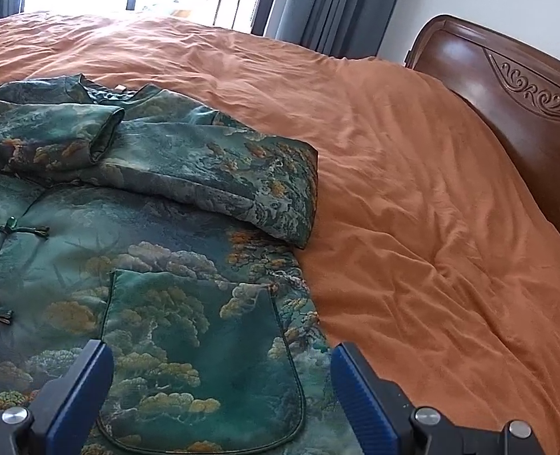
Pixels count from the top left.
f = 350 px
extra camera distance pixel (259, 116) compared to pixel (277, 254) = 30 cm.
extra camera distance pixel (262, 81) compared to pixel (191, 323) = 63 cm.
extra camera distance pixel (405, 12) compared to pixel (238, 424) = 177 cm.
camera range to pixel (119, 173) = 33 cm.
